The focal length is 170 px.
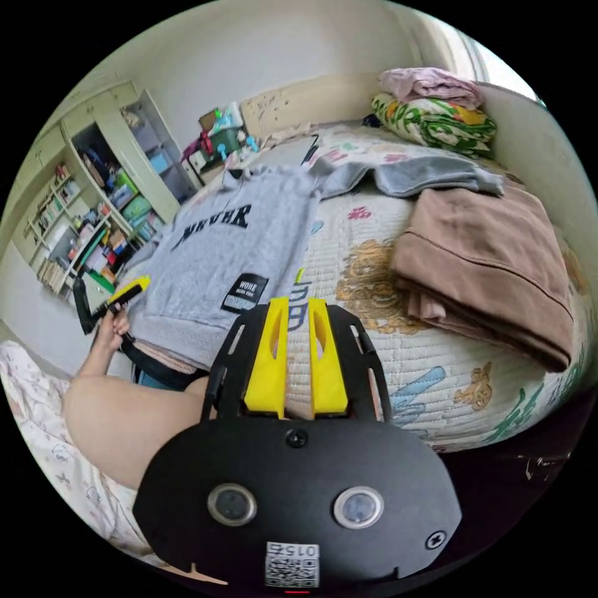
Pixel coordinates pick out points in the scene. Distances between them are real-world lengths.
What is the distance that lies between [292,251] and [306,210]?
0.608 feet

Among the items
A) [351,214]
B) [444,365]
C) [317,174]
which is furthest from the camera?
[317,174]

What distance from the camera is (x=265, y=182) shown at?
2.402 ft

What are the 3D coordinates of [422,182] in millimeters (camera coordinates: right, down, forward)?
(376, -367, 367)

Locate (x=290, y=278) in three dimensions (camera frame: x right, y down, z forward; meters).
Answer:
(-0.015, -0.058, 0.381)

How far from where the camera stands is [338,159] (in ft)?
2.425

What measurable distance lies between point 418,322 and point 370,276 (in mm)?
130

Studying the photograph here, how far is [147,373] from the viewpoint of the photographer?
1.425 feet

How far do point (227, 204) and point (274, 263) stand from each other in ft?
1.855

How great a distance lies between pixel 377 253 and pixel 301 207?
310 millimetres

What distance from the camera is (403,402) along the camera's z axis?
8.79 inches

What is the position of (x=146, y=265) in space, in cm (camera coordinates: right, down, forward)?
(-94.9, -25.0, 83.1)

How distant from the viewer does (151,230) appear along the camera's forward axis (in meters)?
2.606

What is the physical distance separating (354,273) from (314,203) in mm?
307

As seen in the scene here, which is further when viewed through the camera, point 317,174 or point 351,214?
point 317,174

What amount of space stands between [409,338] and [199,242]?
2.416ft

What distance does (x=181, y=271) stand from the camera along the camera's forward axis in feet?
1.734

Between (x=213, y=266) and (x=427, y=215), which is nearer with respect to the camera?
(x=427, y=215)

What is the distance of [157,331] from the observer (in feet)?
1.414

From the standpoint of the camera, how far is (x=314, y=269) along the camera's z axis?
0.397 meters

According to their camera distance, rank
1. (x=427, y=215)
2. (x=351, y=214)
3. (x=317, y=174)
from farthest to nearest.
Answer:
(x=317, y=174)
(x=351, y=214)
(x=427, y=215)

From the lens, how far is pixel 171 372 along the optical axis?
0.396m

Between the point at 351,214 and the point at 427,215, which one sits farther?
the point at 351,214
